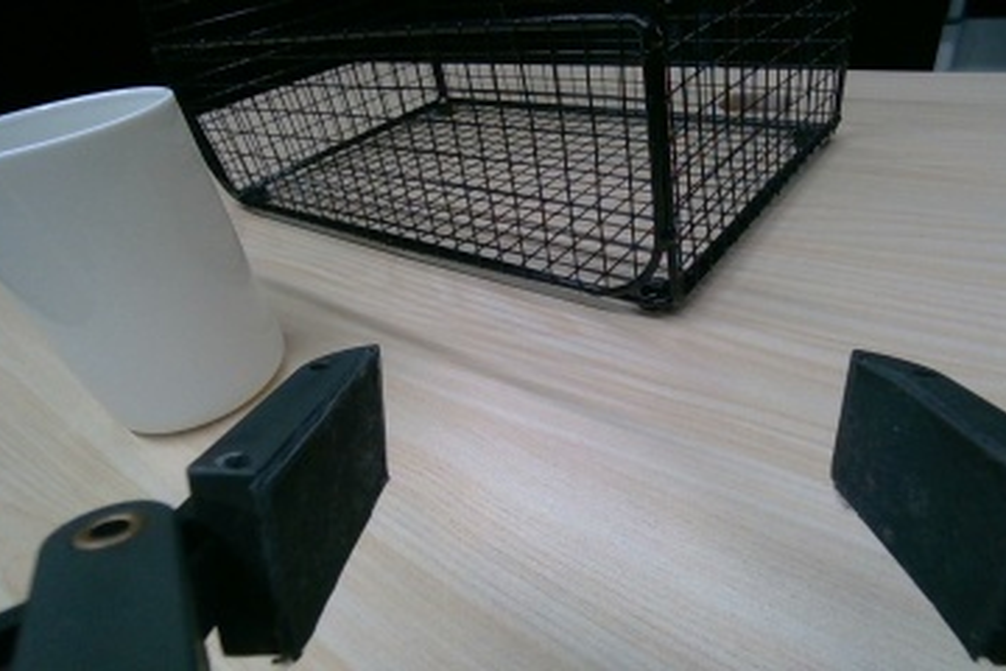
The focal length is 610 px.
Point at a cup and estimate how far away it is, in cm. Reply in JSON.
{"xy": [110, 253], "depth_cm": 17.4}
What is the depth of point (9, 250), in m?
0.17
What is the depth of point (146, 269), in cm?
18.2
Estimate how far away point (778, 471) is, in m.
0.17
